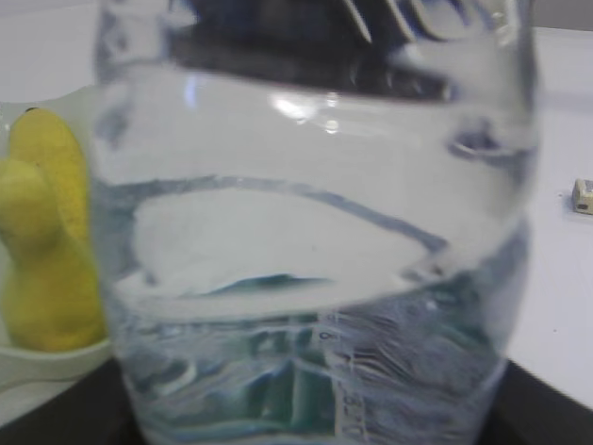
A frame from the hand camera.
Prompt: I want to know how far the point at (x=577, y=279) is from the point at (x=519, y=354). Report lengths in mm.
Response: 68 mm

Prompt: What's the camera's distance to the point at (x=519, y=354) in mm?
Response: 198 mm

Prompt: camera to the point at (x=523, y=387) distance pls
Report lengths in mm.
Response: 77 mm

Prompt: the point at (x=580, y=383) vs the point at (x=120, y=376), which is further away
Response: the point at (x=580, y=383)

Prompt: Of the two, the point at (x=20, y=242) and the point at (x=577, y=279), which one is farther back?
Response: the point at (x=577, y=279)

